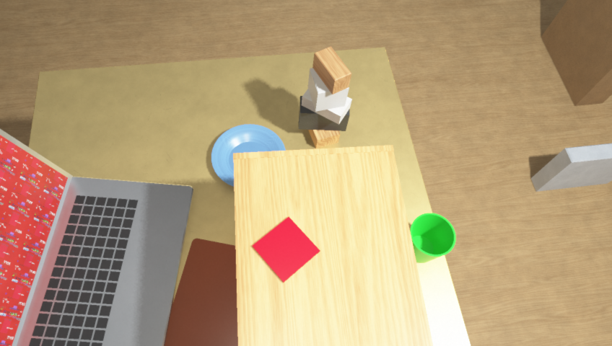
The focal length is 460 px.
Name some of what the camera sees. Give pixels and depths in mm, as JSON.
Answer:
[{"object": "cup", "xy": [431, 237], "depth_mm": 833}, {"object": "laptop", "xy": [85, 254], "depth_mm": 785}, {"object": "block", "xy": [331, 70], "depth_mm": 747}, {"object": "tile", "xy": [286, 249], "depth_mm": 564}]

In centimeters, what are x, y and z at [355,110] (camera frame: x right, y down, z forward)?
(10.5, -13.2, 97.1)

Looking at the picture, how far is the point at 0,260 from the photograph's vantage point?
69.8 centimetres

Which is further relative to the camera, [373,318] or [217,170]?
[217,170]

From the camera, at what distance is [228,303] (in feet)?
2.540

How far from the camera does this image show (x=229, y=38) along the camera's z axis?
82.00 inches

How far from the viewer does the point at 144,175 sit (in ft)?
2.866

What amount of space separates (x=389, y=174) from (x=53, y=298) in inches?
22.75

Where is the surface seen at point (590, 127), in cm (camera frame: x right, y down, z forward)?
(122.8, -19.8, 197.7)

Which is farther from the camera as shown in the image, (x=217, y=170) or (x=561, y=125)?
(x=561, y=125)

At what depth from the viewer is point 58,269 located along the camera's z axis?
77.1cm

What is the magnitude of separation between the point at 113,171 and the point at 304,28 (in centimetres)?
147.8

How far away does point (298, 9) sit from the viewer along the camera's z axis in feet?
7.192

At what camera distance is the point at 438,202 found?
1769 millimetres

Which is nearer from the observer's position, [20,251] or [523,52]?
[20,251]

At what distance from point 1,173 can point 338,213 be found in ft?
1.738

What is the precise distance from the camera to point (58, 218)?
81.2cm

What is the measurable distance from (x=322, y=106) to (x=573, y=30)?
1699 mm
